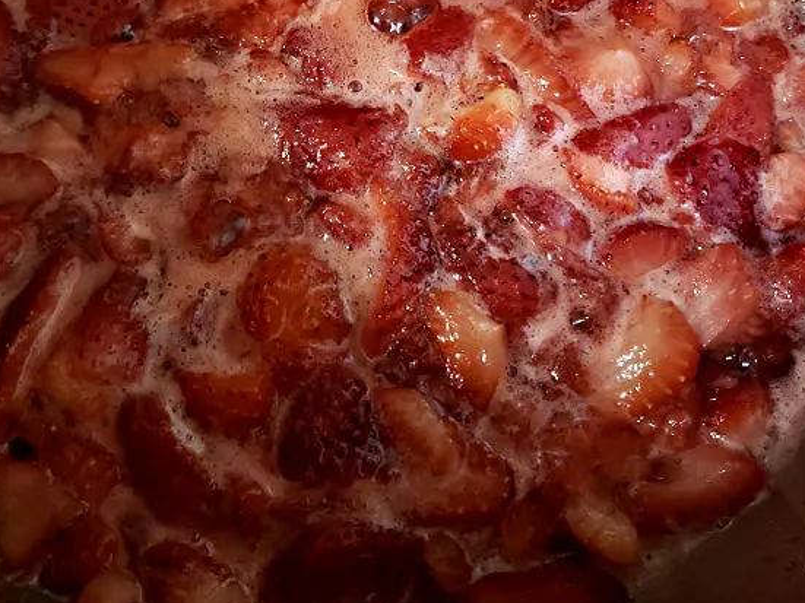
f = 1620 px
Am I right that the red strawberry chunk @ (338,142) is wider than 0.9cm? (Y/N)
Y

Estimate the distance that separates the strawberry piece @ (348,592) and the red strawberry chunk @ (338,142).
10.4cm

